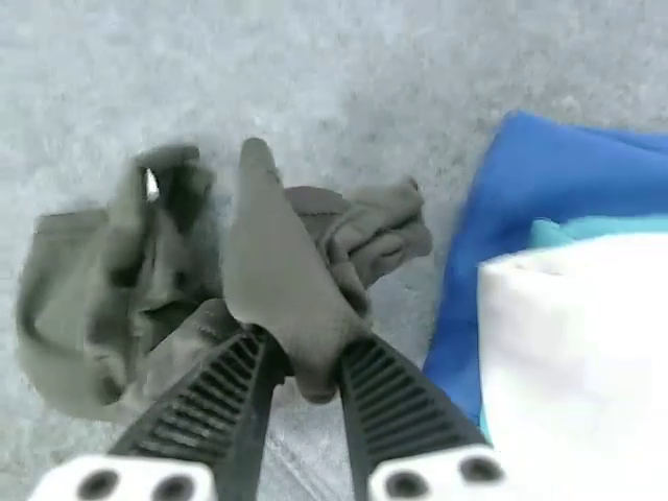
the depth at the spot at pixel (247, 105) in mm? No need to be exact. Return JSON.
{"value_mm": 278}
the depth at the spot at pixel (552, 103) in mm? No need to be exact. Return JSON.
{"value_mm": 238}
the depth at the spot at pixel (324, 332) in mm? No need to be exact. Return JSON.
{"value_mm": 115}
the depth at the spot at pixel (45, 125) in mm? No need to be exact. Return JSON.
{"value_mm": 310}
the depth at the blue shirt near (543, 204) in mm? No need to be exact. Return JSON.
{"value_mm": 208}
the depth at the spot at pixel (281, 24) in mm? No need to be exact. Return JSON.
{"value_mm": 277}
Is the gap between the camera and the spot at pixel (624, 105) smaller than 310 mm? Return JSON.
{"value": true}
